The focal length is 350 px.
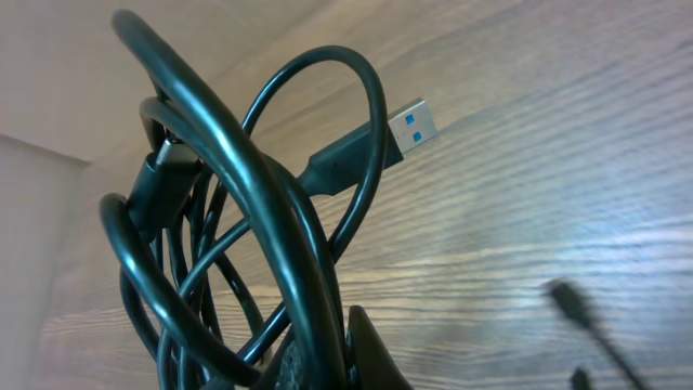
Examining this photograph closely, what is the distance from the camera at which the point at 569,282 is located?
0.776 feet

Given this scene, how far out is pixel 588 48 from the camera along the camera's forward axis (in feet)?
0.883

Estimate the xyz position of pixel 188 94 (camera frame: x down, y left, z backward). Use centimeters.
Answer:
(-1.9, 3.0, -6.8)

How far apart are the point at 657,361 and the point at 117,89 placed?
79.0 centimetres

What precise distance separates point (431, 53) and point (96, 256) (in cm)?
74.6

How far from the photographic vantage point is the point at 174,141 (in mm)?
101

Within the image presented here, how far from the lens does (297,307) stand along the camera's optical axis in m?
0.063

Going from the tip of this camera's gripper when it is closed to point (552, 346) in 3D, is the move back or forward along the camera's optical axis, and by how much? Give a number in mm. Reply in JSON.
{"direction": "forward", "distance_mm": 138}

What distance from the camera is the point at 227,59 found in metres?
0.576

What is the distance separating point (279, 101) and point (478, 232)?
32.4 cm

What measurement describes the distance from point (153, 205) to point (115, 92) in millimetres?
673

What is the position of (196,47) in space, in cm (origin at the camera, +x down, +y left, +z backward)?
(-23.0, 23.1, -54.8)

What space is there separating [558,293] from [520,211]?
0.204ft

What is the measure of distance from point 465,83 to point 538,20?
0.253 feet

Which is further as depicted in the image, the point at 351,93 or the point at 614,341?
the point at 351,93

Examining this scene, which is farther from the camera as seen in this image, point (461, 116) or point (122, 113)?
point (122, 113)

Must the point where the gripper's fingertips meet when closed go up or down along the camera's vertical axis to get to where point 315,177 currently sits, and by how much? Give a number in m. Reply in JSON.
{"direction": "up", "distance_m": 0.041}

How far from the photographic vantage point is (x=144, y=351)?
0.517 meters

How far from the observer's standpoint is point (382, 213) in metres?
0.338

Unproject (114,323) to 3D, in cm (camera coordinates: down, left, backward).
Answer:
(22.3, 39.4, -59.9)

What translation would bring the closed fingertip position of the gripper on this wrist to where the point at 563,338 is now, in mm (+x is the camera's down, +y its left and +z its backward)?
(61, -146, -135)

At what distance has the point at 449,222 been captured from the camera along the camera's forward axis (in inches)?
11.69

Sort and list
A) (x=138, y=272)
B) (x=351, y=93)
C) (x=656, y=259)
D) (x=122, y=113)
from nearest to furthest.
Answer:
1. (x=138, y=272)
2. (x=656, y=259)
3. (x=351, y=93)
4. (x=122, y=113)

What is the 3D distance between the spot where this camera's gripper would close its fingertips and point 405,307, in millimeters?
220

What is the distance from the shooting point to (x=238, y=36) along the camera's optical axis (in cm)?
53.4

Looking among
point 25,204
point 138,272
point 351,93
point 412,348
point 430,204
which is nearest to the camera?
point 138,272

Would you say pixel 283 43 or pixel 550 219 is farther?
pixel 283 43
